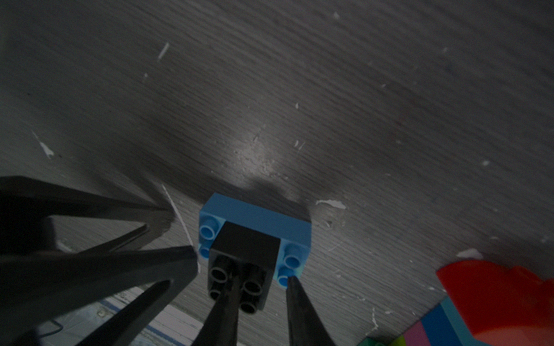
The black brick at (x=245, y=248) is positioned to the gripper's left.
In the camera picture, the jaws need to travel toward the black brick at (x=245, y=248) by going up.
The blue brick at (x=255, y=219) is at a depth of 11 cm.
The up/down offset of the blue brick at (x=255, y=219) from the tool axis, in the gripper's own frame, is 2 cm up.
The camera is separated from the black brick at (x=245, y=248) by 9 cm.
